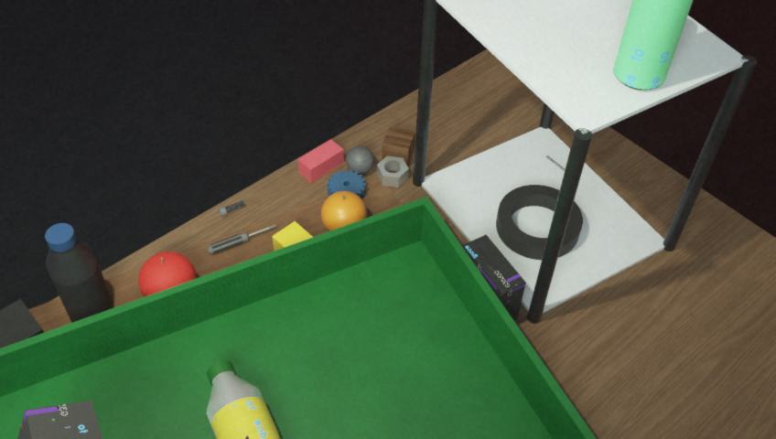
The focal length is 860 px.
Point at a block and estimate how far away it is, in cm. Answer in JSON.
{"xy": [320, 161], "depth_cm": 118.3}
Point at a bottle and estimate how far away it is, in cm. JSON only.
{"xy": [76, 273], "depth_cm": 94.9}
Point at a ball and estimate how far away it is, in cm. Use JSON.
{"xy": [360, 159], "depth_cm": 117.5}
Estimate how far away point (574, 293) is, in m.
1.072
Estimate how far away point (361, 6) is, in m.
2.517
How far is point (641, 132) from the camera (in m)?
2.193
